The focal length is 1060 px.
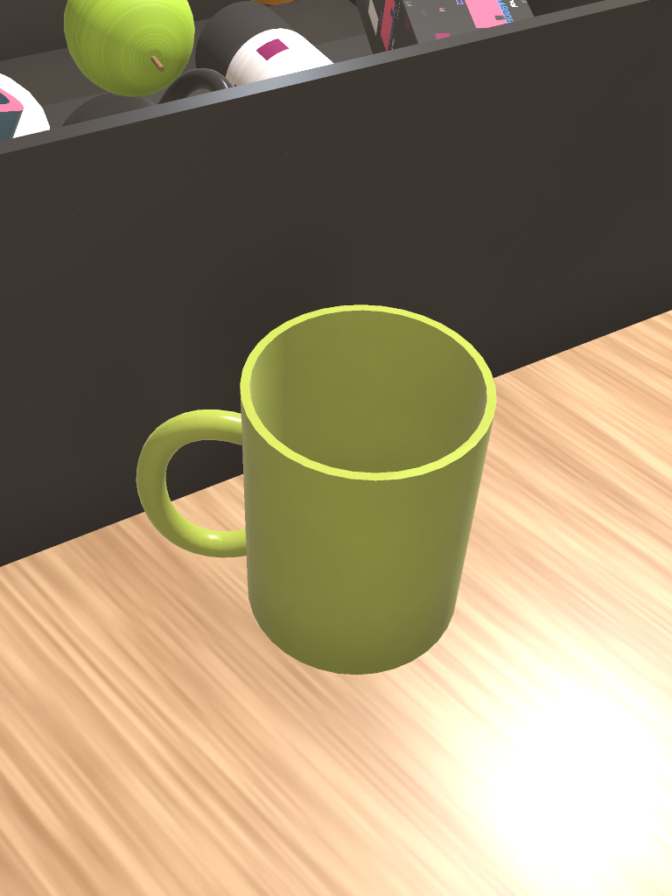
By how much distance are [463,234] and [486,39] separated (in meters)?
0.080

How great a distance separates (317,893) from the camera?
1.073 ft

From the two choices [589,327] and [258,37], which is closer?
[589,327]

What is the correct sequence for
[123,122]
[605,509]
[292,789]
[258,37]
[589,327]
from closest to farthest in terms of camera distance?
[123,122] < [292,789] < [605,509] < [589,327] < [258,37]

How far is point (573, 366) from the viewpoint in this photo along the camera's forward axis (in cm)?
50.2

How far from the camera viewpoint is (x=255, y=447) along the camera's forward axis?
325 mm

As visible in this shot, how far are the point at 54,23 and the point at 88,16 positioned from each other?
0.232 meters

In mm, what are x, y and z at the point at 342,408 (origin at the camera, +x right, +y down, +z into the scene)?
(2, -15, 392)

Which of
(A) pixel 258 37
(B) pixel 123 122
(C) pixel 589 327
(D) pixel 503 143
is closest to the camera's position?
(B) pixel 123 122

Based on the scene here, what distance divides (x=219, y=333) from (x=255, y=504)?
0.074m

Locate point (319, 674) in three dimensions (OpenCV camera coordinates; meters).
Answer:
(-0.006, 0.081, 0.381)

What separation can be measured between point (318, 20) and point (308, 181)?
434 millimetres

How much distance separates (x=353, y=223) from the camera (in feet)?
1.261

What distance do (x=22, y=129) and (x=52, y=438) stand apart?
0.178 metres

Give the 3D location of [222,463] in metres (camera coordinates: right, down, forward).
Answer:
(-0.047, 0.006, 0.435)

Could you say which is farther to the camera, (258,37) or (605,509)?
(258,37)

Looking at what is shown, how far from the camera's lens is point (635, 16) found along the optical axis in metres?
0.388

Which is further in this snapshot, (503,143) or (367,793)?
(503,143)

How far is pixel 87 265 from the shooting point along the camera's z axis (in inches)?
13.29

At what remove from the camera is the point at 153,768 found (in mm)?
354

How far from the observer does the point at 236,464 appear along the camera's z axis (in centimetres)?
44.0

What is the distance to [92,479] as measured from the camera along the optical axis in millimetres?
403

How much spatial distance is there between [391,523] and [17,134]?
0.280m
